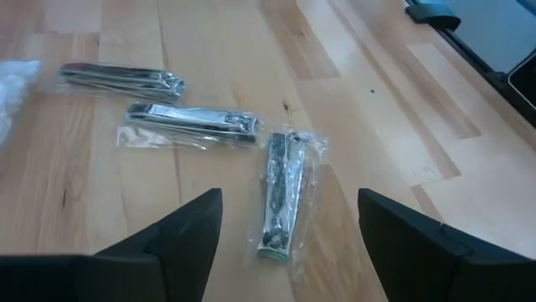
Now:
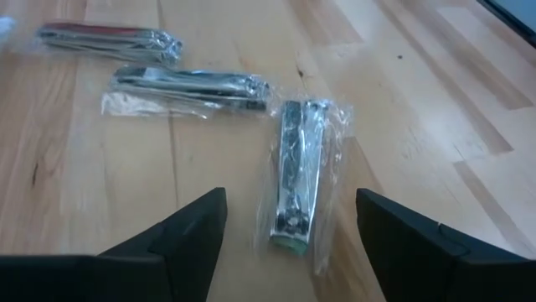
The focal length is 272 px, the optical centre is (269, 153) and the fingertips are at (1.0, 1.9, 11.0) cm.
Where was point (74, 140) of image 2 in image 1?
[95, 169]
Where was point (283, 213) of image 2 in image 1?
[268, 231]
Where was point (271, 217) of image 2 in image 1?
[258, 235]
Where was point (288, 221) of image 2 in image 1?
[272, 237]
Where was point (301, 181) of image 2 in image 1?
[283, 204]
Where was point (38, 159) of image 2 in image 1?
[66, 185]
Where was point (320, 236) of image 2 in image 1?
[298, 249]
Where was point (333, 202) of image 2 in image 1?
[309, 222]
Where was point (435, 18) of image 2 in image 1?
[404, 53]
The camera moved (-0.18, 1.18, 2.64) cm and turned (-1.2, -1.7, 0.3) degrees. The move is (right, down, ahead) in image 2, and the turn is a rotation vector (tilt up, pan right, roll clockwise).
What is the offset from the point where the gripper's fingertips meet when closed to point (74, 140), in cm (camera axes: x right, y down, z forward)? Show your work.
Match in image 1: (95, 169)
Lens distortion: small
With the camera's turn undone = (95, 169) rotated by (1.2, 1.7, -0.3) degrees = (106, 164)
Parallax in x = 106 − 74 = 32 px
Pixels from centre = 106 − 269 = -163 px
Depth = (focal length × move right − pixels from centre × move ahead) ÷ parallax = (272 × (-0.18) − (-163) × 2.64) ÷ 32 = (-48.96 − (-430.32)) ÷ 32 = 381.36 ÷ 32 = 11.9 cm
Right of the camera = (x − centre x) × depth ÷ focal length = (74 − 269) × 11.9 ÷ 272 = -8.5 cm
Down from the camera = (y − centre y) × depth ÷ focal length = (140 − 153) × 11.9 ÷ 272 = -0.6 cm
From the fingertips = (right, down, depth) − fingertips = (-8.5, -0.6, 11.9) − (1.0, 1.9, 11.0) = (-9.5, -2.5, 0.9) cm
If I closed now, would that point be between the fingertips? no
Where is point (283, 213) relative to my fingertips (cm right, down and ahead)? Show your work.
Match in image 1: (268, 231)
Lens distortion: small
With the camera's turn undone = (268, 231) rotated by (1.2, 1.7, -0.3) degrees = (276, 225)
Parallax in y = 225 − 213 = 12 px
Pixels from centre = 225 − 153 = 72 px
Depth = (focal length × move down − pixels from centre × move ahead) ÷ parallax = (272 × 1.18 − 72 × 2.64) ÷ 12 = (320.96 − 190.08) ÷ 12 = 130.88 ÷ 12 = 10.9 cm
Right of the camera = (x − centre x) × depth ÷ focal length = (283 − 269) × 10.9 ÷ 272 = 0.6 cm
Down from the camera = (y − centre y) × depth ÷ focal length = (213 − 153) × 10.9 ÷ 272 = 2.4 cm
From the fingertips = (right, down, depth) − fingertips = (0.6, 2.4, 10.9) − (1.0, 1.9, 11.0) = (-0.4, 0.5, -0.1) cm
If I closed now, would that point be between the fingertips? yes
